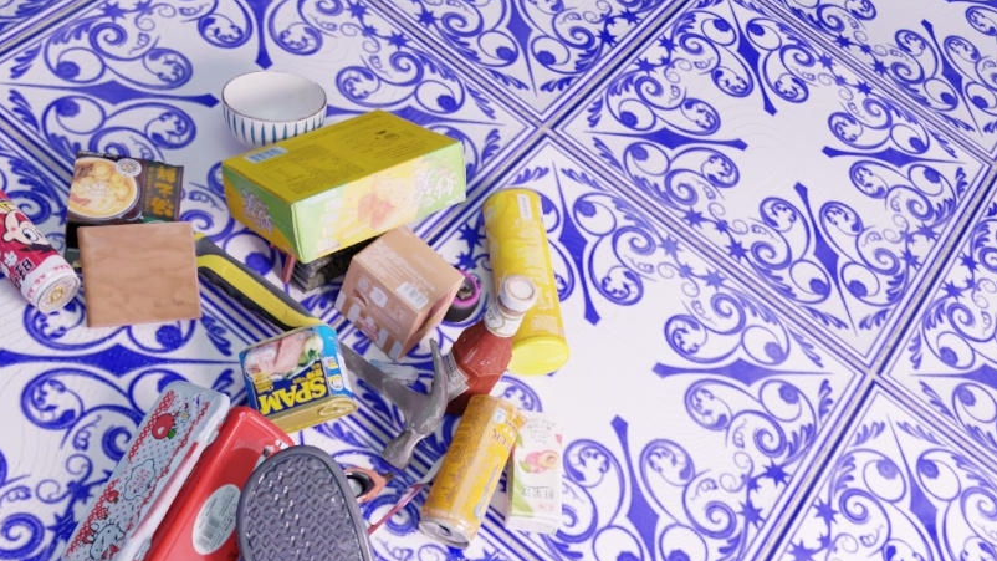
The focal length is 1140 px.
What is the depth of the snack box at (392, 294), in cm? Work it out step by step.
Edge pixels: (431, 248), (359, 330)
True span across the line of sight ≈ 11.4 cm
Span in pixels = √((431 − 359)² + (330 − 248)²) = 109 px
Depth = focal length × true span ÷ span in pixels = 1140 × 11.4 ÷ 109 = 119.2 cm
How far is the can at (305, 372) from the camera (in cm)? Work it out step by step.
Edge pixels: (247, 394), (343, 365)
True span across the line of sight ≈ 9.7 cm
Span in pixels = √((343 − 247)² + (394 − 365)²) = 100 px
Depth = focal length × true span ÷ span in pixels = 1140 × 9.7 ÷ 100 = 110.6 cm
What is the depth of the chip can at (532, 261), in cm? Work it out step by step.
Edge pixels: (507, 188), (541, 375)
True span across the line of sight ≈ 21.0 cm
Span in pixels = √((541 − 507)² + (375 − 188)²) = 190 px
Depth = focal length × true span ÷ span in pixels = 1140 × 21.0 ÷ 190 = 126.0 cm
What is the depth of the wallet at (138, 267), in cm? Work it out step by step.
Edge pixels: (81, 274), (197, 274)
True span across the line of sight ≈ 11.5 cm
Span in pixels = 197 − 81 = 116 px
Depth = focal length × true span ÷ span in pixels = 1140 × 11.5 ÷ 116 = 113.0 cm
